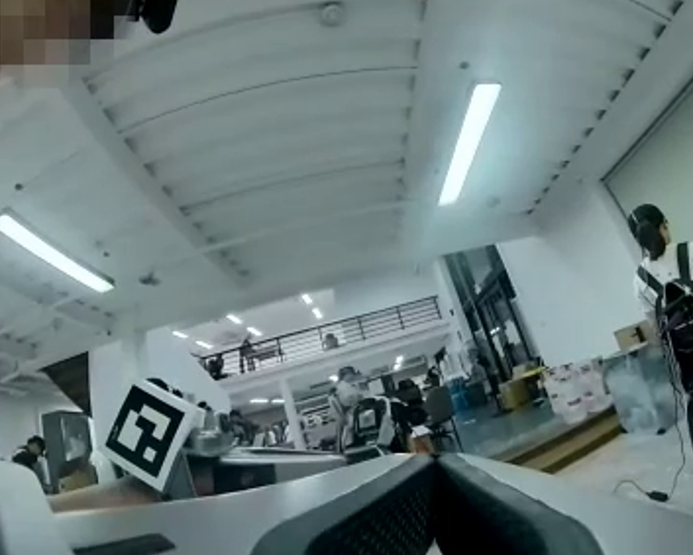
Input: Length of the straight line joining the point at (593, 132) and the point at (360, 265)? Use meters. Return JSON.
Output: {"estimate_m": 2.96}
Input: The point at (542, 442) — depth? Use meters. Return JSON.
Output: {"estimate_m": 2.26}
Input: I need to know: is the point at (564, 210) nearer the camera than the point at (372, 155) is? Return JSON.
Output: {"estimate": false}
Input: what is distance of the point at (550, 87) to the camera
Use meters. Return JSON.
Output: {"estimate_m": 1.76}
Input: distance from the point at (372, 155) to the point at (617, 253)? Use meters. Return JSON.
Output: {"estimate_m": 2.66}
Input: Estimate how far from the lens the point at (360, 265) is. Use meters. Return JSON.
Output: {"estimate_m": 3.54}
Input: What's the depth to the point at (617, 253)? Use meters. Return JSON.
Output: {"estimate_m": 2.24}
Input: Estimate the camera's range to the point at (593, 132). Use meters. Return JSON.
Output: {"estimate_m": 2.17}
